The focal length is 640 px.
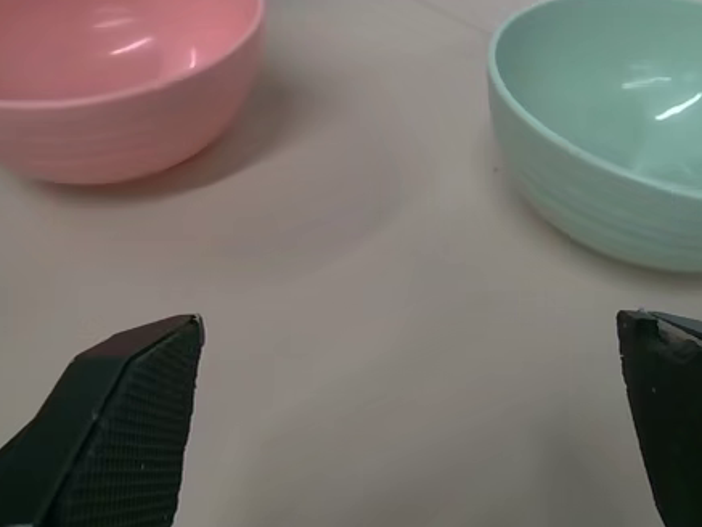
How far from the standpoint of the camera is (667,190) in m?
0.164

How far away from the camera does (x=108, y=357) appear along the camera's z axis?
7.6 centimetres

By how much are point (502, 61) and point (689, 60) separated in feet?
0.273

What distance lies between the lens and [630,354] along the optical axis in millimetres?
97

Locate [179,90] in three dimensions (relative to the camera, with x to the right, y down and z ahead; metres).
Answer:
(-0.052, -0.052, 0.193)

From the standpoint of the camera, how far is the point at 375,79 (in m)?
0.301

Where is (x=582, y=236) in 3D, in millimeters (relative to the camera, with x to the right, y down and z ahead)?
(73, -8, 201)

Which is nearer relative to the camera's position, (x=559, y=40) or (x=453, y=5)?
(x=559, y=40)

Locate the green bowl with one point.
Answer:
(686, 119)

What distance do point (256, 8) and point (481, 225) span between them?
11.4cm

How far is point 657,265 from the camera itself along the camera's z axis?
19.1 cm

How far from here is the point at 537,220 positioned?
0.237m

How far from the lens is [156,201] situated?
235 millimetres

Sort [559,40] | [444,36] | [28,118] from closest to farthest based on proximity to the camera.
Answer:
[28,118], [559,40], [444,36]

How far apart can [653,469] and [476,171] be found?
0.590ft

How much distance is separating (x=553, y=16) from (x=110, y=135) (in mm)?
163

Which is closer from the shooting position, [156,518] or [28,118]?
[156,518]

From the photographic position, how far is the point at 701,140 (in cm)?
24.2
